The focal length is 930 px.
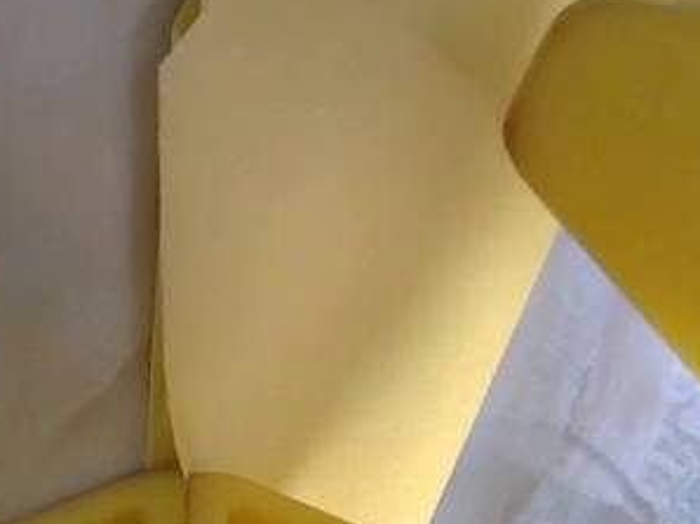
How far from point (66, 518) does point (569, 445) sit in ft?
0.446

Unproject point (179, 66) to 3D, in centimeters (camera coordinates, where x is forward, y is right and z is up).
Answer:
(7.6, -1.4, 1.6)

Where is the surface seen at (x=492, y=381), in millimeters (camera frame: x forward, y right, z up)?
(155, 22, -19)

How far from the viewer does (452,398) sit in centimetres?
13.2

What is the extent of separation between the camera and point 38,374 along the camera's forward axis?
0.075 meters

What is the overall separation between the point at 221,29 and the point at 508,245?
63mm

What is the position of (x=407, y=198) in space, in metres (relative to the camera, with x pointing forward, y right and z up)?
(0.106, 0.006, 0.007)

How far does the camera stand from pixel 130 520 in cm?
8.1

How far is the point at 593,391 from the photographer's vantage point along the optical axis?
199 millimetres

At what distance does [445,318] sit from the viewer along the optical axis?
0.398 ft

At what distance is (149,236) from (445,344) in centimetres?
5.4

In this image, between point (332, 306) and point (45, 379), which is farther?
point (332, 306)

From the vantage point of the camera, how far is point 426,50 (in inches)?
3.93

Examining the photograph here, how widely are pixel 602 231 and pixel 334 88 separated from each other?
28mm

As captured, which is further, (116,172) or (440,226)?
(440,226)

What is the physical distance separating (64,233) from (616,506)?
0.200m

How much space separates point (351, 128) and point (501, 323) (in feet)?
0.168

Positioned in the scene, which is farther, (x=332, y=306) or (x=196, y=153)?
(x=332, y=306)

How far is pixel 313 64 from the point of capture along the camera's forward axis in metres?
0.087

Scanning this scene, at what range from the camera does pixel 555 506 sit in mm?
202

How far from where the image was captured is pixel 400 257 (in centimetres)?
10.8
